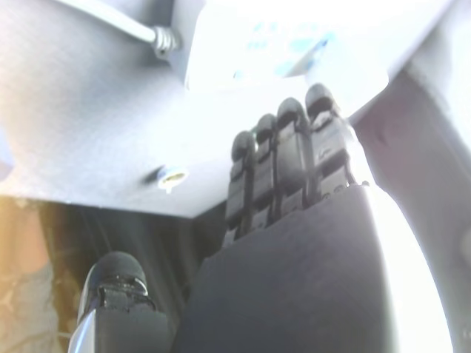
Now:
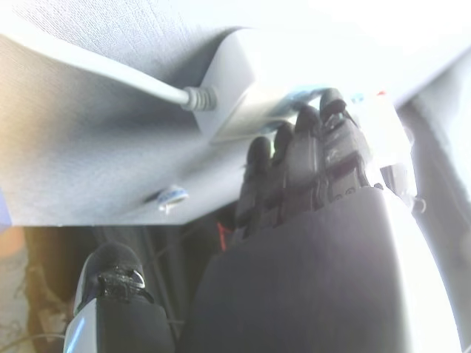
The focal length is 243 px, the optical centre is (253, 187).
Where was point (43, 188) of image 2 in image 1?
[45, 151]
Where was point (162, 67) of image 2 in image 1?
[129, 9]
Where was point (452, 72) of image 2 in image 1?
[440, 30]
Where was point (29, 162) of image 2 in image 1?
[29, 118]
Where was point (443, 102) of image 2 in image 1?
[438, 65]
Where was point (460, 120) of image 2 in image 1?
[457, 81]
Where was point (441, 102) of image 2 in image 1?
[435, 66]
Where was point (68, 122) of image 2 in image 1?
[56, 72]
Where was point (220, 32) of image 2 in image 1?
out of view
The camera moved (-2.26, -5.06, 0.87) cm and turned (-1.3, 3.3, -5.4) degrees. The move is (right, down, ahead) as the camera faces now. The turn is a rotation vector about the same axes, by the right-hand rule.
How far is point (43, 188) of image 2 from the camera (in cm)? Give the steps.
Match in image 1: (45, 151)
Lens distortion: small
Corrected for the turn = (45, 151) rotated by (1.3, -3.3, 5.4) degrees = (23, 122)
Disparity in y = 122 - 188 = -66 px
Pixels from centre = 122 - 187 = -65 px
Depth = (focal length × move down - pixels from centre × move ahead) / disparity = (243 × (-5.06) - (-65) × 0.87) / (-66) = (-1229.58 - (-56.55)) / (-66) = -1173.03 / (-66) = 17.8 cm
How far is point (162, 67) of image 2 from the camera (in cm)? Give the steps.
Match in image 1: (129, 9)
Lens distortion: small
Corrected for the turn = (129, 9) rotated by (1.3, -3.3, 5.4) degrees = (127, -17)
Disparity in y = -17 - 67 = -84 px
Pixels from centre = -17 - 187 = -204 px
Depth = (focal length × move down - pixels from centre × move ahead) / disparity = (243 × (-5.06) - (-204) × 0.87) / (-84) = (-1229.58 - (-177.48)) / (-84) = -1052.1 / (-84) = 12.5 cm
